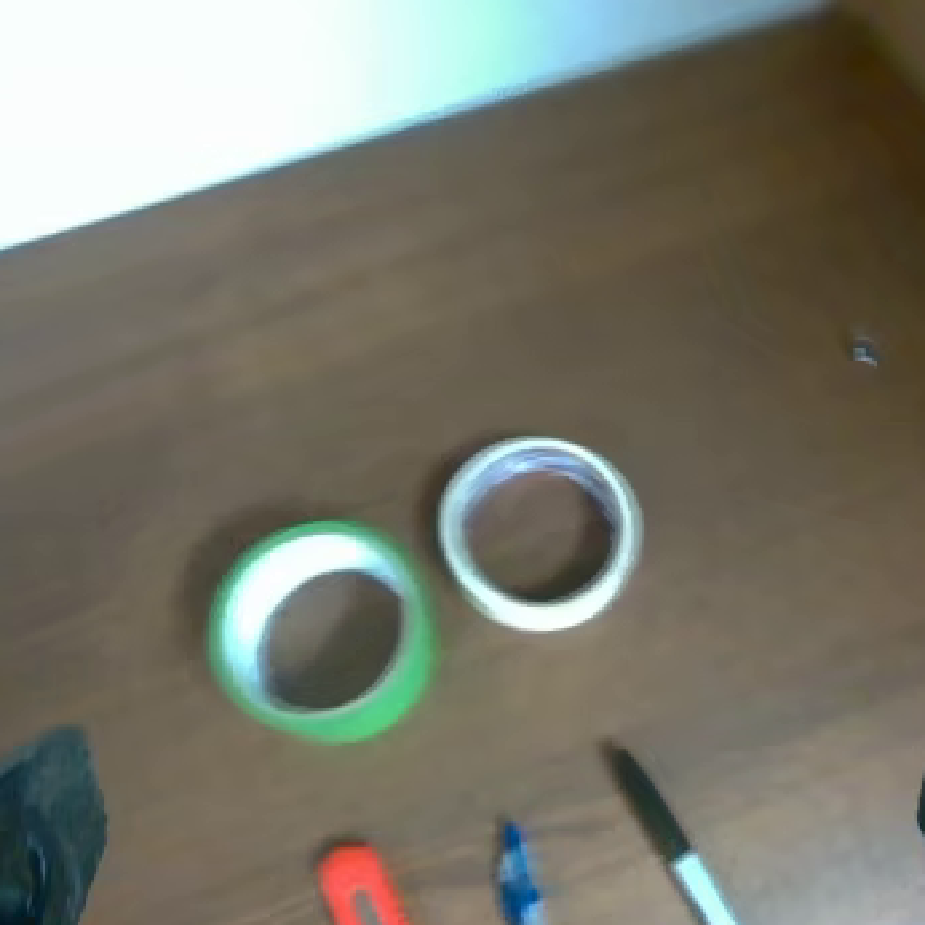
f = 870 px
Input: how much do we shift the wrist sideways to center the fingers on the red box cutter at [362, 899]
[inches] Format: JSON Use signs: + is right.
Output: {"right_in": -2.6}
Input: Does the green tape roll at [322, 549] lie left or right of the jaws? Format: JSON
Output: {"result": "left"}
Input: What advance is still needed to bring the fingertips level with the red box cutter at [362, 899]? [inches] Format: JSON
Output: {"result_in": 7.0}
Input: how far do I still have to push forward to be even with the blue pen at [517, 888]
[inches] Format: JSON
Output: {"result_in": 7.2}
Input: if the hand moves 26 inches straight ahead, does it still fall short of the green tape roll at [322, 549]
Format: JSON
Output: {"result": false}
